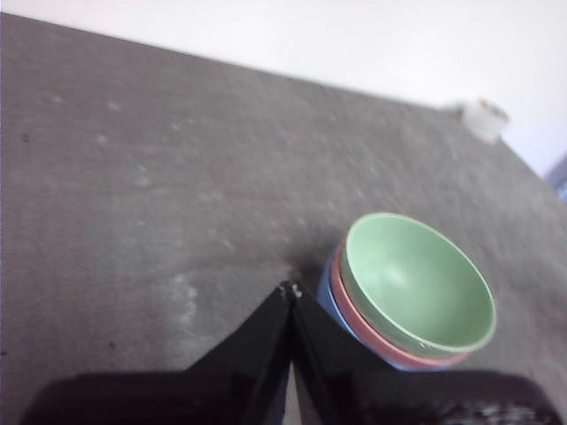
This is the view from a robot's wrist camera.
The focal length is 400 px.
| sideways and up-down end effector shift to the red bowl at [402, 359] | 9.0 centimeters to the right, then 15.2 centimeters down |
| fingertips → the green bowl at [412, 283] | 34.9 centimeters |
| the red bowl at [402, 359] camera depth | 32.5 centimeters |
